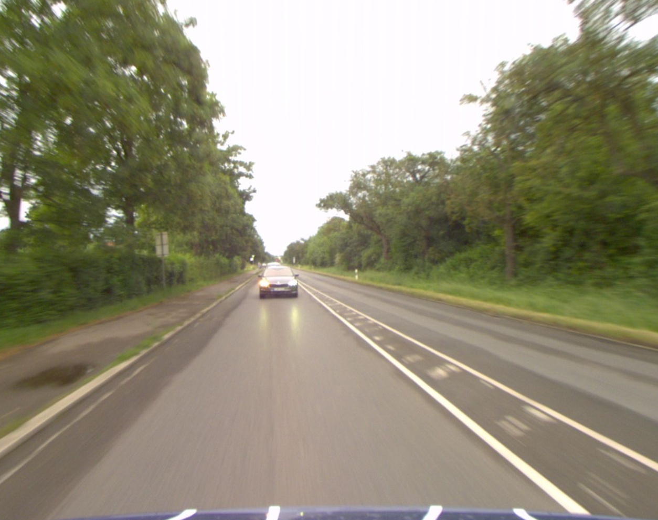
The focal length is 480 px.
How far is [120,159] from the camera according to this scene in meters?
19.9

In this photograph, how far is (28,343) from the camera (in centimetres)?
859

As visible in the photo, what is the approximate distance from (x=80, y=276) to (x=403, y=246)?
94.1 ft

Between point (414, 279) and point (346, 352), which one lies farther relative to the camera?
point (414, 279)

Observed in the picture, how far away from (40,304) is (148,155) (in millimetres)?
4979

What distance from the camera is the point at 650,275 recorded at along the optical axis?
1531cm

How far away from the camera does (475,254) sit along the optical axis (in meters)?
29.9

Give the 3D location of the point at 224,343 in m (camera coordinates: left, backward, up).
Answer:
(2.28, -9.89, -1.78)

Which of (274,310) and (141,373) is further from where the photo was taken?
(274,310)

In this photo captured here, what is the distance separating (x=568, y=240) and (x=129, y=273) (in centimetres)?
1774

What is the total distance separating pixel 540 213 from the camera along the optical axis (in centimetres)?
2041

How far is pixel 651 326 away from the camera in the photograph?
484 inches

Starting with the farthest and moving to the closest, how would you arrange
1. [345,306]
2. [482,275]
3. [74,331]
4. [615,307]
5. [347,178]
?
[347,178], [482,275], [345,306], [615,307], [74,331]

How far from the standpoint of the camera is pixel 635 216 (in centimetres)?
1742

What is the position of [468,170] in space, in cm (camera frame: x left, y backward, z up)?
(-690, -2559, 455)

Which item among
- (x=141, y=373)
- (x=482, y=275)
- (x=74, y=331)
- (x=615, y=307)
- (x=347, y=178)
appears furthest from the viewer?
(x=347, y=178)

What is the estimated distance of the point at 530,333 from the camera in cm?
1216

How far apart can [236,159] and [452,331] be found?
3430 centimetres

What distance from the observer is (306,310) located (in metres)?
16.5

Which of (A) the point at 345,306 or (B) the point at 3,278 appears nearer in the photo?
(B) the point at 3,278

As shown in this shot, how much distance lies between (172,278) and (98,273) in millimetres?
11266

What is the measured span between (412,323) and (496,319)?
10.3ft

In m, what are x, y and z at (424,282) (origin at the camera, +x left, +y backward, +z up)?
(-5.61, -30.23, -1.42)
